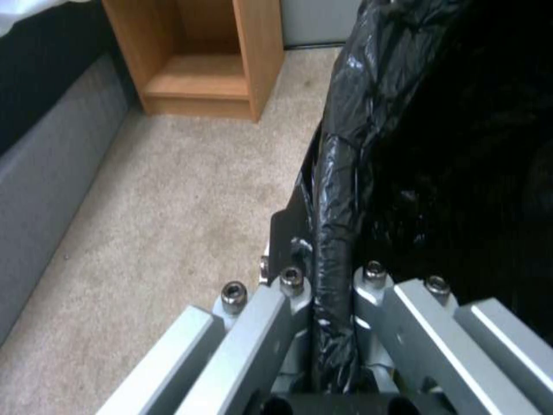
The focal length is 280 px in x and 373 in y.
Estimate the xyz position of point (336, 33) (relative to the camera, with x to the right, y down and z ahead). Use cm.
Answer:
(21.3, -47.7, 100.3)

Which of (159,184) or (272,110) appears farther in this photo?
(272,110)

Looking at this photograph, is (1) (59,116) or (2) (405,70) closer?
(2) (405,70)

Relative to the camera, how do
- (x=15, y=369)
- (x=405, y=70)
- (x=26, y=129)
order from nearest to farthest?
(x=405, y=70) < (x=15, y=369) < (x=26, y=129)

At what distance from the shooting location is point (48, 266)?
0.622 m

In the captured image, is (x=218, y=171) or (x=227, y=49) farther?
(x=227, y=49)

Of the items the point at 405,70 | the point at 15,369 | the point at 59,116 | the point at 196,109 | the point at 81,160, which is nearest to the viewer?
the point at 405,70

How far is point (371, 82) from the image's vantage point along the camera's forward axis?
0.375 ft

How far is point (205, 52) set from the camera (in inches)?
38.40

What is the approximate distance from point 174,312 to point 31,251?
33.7 centimetres

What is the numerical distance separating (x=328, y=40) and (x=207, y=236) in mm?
735

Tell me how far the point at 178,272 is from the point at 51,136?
1.229ft

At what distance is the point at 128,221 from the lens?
672 millimetres

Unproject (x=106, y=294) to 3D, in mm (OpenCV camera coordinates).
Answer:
(-345, 128, 564)

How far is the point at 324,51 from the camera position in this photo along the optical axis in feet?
3.322

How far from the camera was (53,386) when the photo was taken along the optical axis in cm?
47.5

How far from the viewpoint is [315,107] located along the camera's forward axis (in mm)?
833

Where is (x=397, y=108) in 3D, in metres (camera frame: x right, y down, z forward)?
(0.050, -0.032, 0.115)

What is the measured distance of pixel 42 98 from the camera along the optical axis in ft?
1.950

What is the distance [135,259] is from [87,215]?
206mm

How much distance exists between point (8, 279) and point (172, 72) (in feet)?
2.005

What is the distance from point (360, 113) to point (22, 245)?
2.329ft

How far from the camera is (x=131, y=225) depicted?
0.664 m
